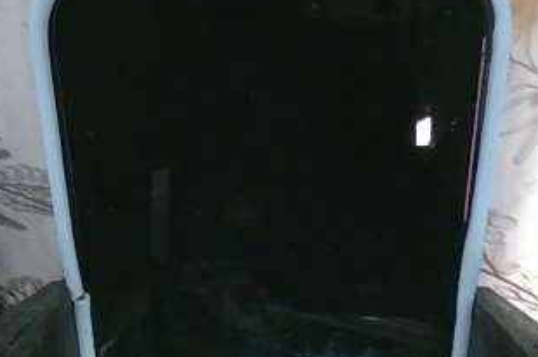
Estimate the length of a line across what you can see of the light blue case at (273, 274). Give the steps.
Actual span ≈ 7.5 cm
Edge pixels: (65, 274), (478, 274)
Span in pixels = 478 - 65 = 413 px
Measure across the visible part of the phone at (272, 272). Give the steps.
Actual span ≈ 7.4 cm
Edge pixels: (67, 274), (476, 271)
Span in pixels = √((476 - 67)² + (274 - 271)²) = 409 px
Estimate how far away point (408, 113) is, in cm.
12.1
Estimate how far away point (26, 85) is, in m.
0.131
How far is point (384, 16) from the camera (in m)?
0.115
